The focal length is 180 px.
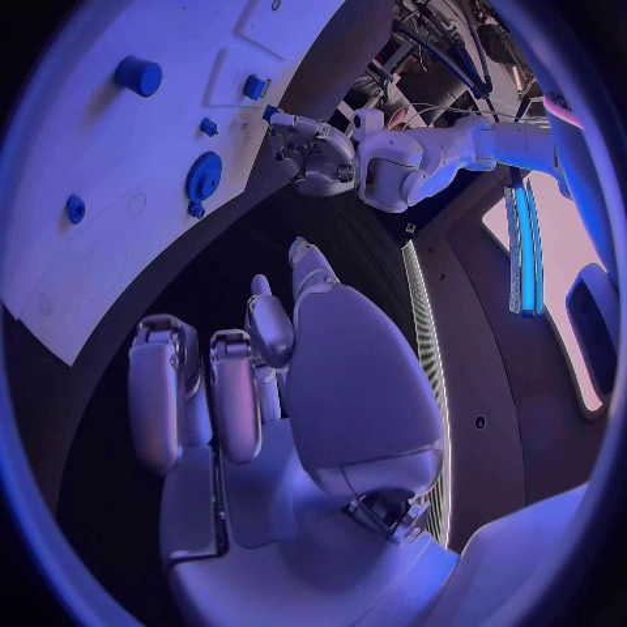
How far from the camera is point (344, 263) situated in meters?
1.26

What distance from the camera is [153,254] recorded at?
0.18 m

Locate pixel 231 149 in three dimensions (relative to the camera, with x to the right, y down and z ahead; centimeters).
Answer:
(-11.7, -20.1, 21.1)

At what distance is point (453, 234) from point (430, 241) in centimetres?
39.3

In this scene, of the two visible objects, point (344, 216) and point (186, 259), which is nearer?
point (186, 259)

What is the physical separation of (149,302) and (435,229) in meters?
3.24

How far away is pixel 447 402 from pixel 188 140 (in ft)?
5.79

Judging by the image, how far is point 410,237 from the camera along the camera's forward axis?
2514 mm

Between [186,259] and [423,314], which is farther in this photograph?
[423,314]

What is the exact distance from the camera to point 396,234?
2521 mm

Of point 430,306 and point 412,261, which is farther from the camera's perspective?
point 412,261

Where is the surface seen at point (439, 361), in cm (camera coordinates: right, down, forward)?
(122.3, 35.7, 135.6)

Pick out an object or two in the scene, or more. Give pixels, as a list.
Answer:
- flat white rectangular task board [118, 170]

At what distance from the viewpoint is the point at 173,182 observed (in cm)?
14.7

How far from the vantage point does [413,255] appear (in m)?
2.40

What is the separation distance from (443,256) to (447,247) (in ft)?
0.48

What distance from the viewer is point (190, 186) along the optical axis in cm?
17.0

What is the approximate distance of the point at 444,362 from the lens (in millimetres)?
1307
